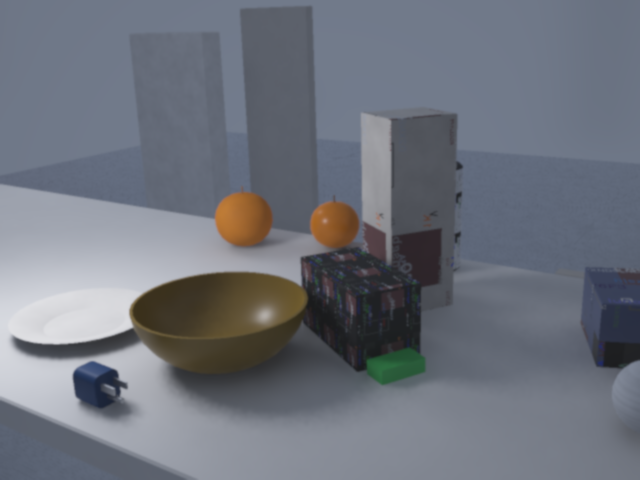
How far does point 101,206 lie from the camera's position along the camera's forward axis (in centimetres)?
126.6

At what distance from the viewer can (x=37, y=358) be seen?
0.699 meters

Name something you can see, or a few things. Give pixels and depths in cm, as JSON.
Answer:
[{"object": "block", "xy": [396, 366], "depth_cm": 63.0}, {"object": "plate", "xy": [75, 317], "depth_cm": 78.3}]

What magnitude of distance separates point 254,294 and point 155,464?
0.249 metres

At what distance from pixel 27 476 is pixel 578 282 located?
1396mm

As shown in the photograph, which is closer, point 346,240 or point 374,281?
point 374,281

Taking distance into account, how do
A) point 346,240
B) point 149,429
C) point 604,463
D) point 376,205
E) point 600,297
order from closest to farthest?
point 604,463, point 149,429, point 600,297, point 376,205, point 346,240

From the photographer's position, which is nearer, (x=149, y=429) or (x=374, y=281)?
(x=149, y=429)

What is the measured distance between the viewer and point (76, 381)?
607 mm

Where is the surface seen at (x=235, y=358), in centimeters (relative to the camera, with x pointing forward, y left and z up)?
(61.4, 7.2, -10.1)

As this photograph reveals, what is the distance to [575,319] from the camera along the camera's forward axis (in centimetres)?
74.7

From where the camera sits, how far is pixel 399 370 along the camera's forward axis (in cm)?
63.3

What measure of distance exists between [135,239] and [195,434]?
557mm

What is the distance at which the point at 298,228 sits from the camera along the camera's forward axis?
11.225 feet

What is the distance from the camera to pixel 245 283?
0.751 m

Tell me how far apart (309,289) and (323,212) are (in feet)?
0.863

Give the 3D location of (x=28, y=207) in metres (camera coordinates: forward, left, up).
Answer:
(1.276, 0.515, 0.057)

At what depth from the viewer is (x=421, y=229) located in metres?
0.751
